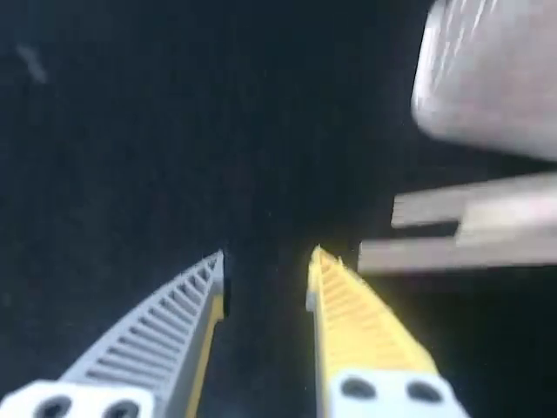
The range from the camera to the spot at pixel (x=292, y=374) is 17.5cm.
The camera sees the spot at pixel (x=295, y=361) at a depth of 17.6cm.
The vector from the spot at pixel (x=455, y=326) to the spot at pixel (x=363, y=246) has a length of 5.4cm.
From where the picture was taken, the spot at pixel (x=32, y=298) is about 18.0cm away.
From where the picture was taken, the spot at pixel (x=363, y=246) is about 18.2cm away.
